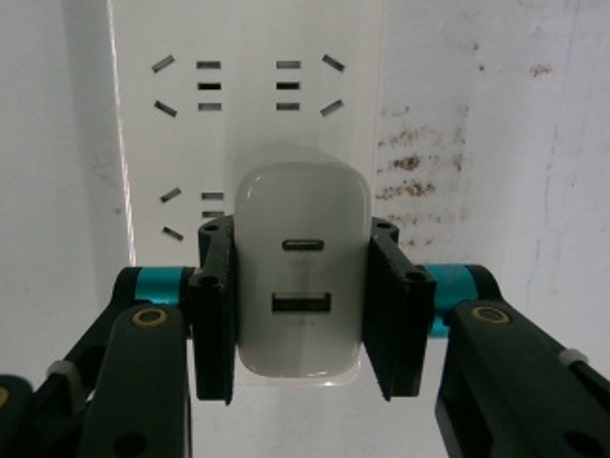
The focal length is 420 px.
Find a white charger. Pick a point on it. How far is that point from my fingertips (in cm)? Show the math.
Where the fingertips would meet: at (283, 252), depth ≈ 11.2 cm
White charger: at (304, 195), depth ≈ 9.1 cm
Ahead = object depth - fingertip depth = 9.1 - 11.2 = -2.1 cm
Right of the fingertips ≈ 0.3 cm
Down from the fingertips ≈ -1.4 cm
Straight-line distance = √(ahead² + right² + down²) = √((-2.1)² + 0.3² + (-1.4)²) = 2.5 cm
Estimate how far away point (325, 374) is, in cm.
10.8
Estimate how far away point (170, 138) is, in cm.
13.5
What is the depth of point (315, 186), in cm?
9.0
